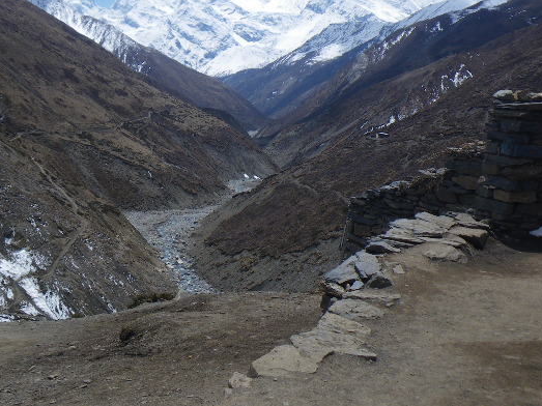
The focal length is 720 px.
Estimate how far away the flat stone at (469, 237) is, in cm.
700.0
